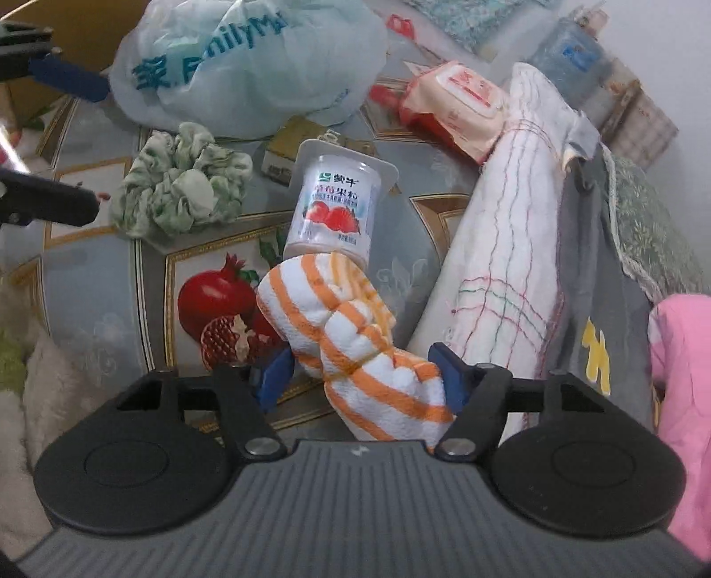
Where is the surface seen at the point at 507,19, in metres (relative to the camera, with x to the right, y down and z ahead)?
(0.719, -1.234, 1.144)

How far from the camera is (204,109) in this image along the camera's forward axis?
0.601 feet

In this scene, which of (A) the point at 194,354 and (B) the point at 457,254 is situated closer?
(A) the point at 194,354

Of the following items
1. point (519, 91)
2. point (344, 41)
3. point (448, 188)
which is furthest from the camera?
point (519, 91)

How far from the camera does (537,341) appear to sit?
0.176 m

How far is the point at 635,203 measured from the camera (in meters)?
0.357

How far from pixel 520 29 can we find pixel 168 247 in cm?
177.2

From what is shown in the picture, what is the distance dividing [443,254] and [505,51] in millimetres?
1654

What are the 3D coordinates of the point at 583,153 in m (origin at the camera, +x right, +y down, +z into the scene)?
(0.299, -0.159, 0.350)

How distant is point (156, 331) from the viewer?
14.8 cm

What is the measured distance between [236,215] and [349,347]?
0.120m

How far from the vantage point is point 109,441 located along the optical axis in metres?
0.045

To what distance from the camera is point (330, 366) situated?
12.0 centimetres

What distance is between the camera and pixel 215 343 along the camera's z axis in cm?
15.6

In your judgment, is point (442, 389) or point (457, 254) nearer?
point (442, 389)

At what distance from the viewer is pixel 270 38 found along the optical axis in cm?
18.2

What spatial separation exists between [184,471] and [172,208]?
0.500ft

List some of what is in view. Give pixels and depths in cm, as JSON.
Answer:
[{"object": "rolled white quilt", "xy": [502, 267], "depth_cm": 18.5}, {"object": "orange-striped sock", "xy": [351, 351], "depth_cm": 11.9}, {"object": "pomegranate-print tabletop", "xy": [111, 271], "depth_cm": 15.0}, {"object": "tipped strawberry yogurt cup", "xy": [336, 205], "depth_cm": 16.7}]
